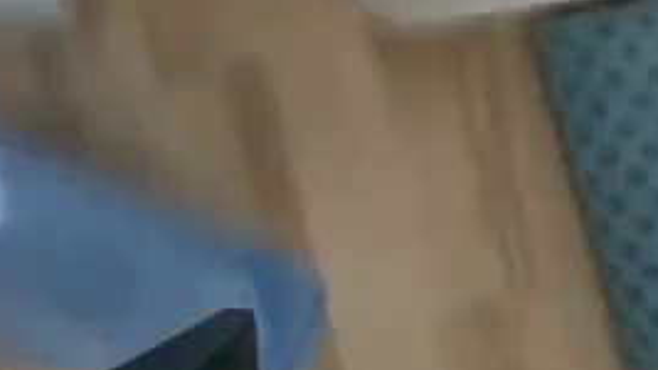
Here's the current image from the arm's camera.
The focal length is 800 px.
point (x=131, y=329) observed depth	12.9 in.
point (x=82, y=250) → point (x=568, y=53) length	8.4 in.
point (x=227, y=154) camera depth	13.4 in.
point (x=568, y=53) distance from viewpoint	13.4 in.
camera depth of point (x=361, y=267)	13.9 in.
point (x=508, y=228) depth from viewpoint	14.4 in.
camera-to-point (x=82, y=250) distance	12.7 in.
